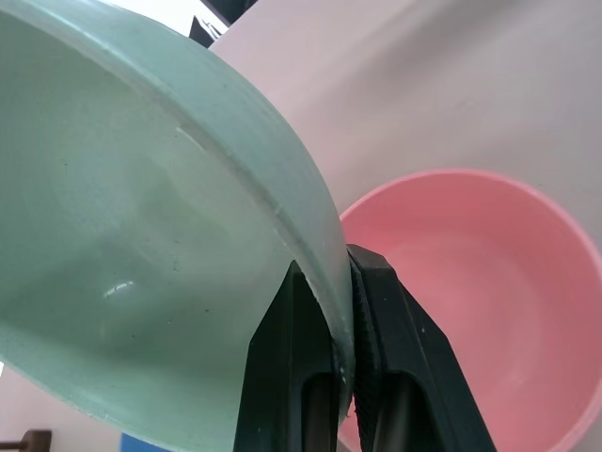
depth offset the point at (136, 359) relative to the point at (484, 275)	-6.0 centimetres
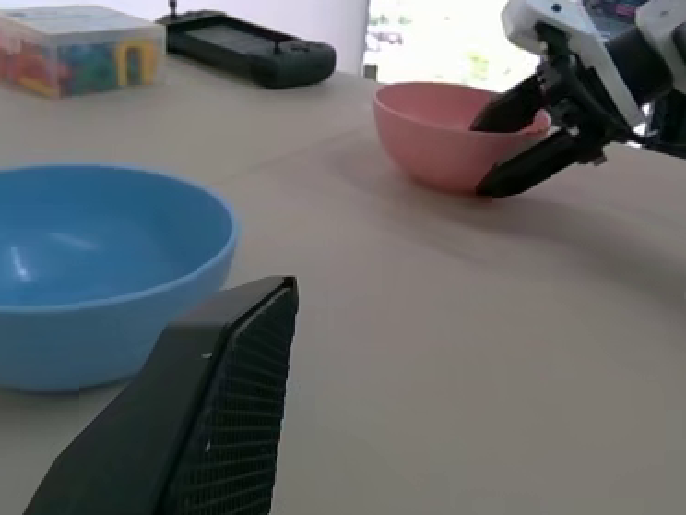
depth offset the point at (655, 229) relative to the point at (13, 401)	18.9 centimetres
